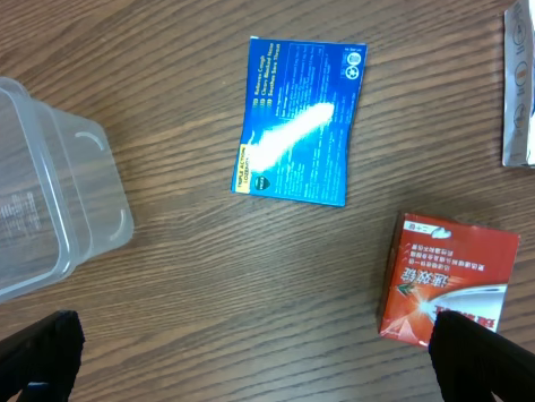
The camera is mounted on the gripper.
What is the distance that the fingertips are from the container located at (11,205), in inches? A rough figure will do.
about 13 inches
Distance of the red box located at (451,256) from the gripper fingertips, in inches? A rough figure will do.
about 8 inches
How much more forward travel do the fingers need to be level with the blue box located at (303,74), in inches? A rough figure will do.
about 8 inches
What direction, left or right, puts the gripper in line with the blue box located at (303,74)?
right
